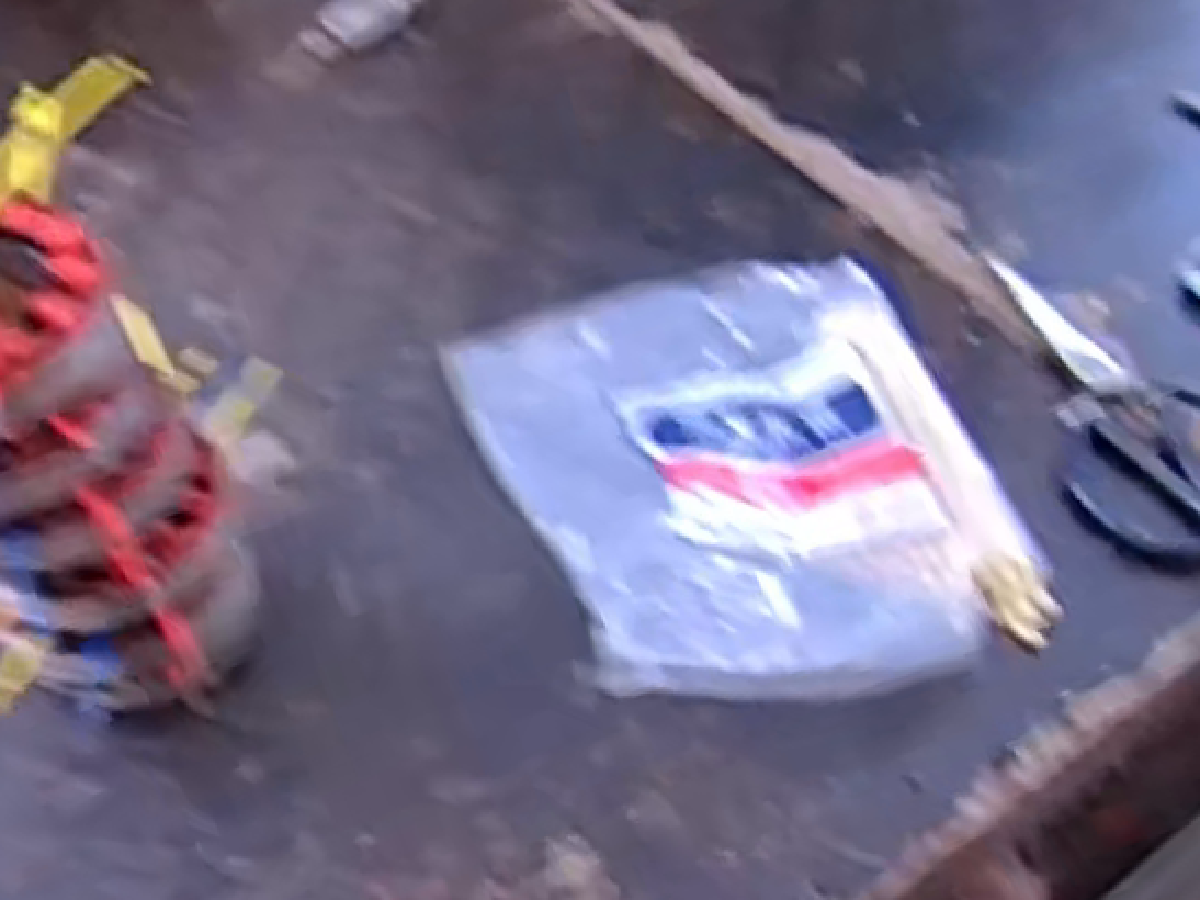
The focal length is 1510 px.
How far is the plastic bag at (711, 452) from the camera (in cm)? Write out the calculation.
Endpoints: (441, 350), (1046, 639)
Actual size ≈ 28.1 cm
Size in pixels = √((1046 - 441)² + (639 - 350)²) = 670 px
Distance from the camera = focal length · actual size / size in pixels = 1510 · 28.1 / 670 = 63.3 cm
